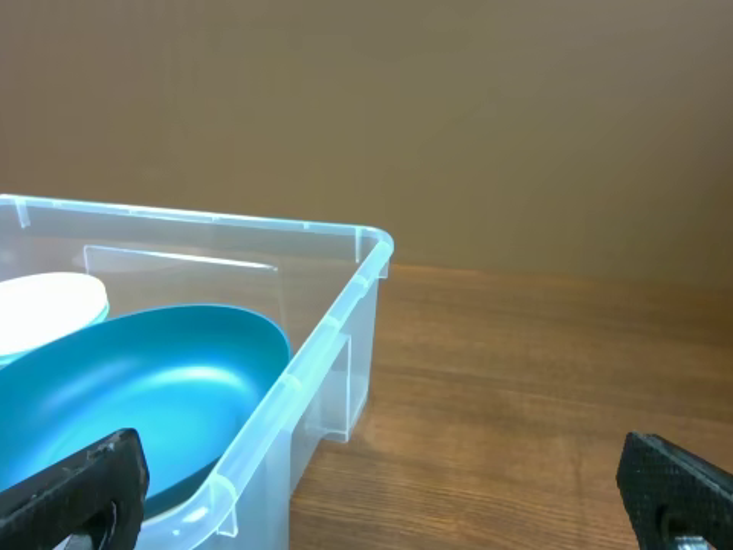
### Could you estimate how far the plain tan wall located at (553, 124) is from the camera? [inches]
~21 inches.

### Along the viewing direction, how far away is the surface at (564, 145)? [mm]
~545 millimetres.

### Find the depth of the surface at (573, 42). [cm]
~49 centimetres.

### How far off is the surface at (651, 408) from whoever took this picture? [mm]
~390 millimetres.

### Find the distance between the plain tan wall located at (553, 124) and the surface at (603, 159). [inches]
~3 inches.

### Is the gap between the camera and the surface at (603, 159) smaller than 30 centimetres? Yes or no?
No.

